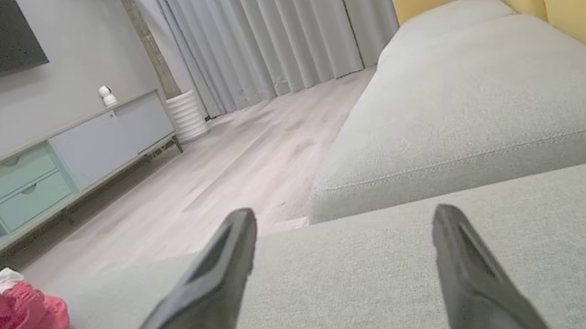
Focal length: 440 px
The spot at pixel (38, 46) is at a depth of 9.3 ft.
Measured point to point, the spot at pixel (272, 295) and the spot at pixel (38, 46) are 9.8 ft apart.
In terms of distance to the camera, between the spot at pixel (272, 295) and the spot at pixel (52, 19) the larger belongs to the spot at pixel (52, 19).
